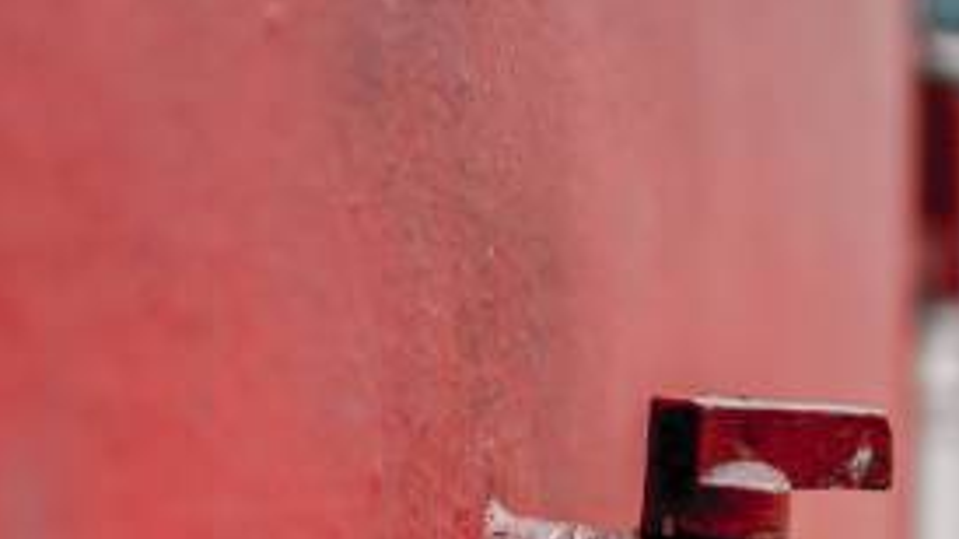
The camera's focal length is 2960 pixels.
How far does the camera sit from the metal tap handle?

~623 mm

